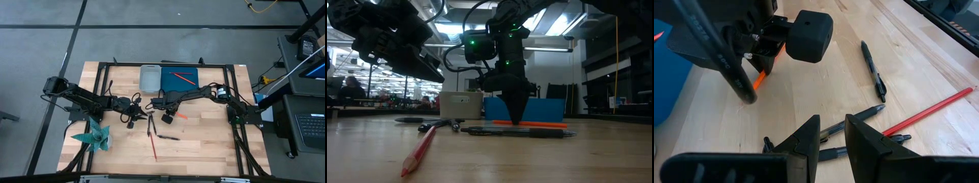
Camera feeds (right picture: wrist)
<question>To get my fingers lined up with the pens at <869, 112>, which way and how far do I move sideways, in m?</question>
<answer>0.054m to the right</answer>
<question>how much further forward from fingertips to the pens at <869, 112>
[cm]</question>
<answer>8.7cm</answer>
